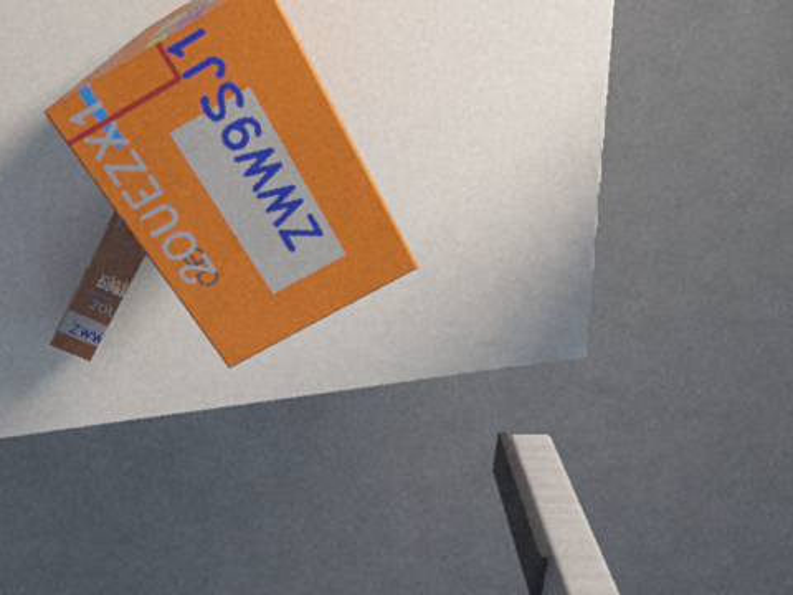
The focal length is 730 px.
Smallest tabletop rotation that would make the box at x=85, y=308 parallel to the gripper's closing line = 60°
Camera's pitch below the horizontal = 62°
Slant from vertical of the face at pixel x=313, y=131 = 90°
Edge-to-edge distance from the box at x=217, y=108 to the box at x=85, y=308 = 5.0 centimeters
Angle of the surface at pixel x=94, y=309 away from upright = 90°
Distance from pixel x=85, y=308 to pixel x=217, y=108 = 22.8 centimeters
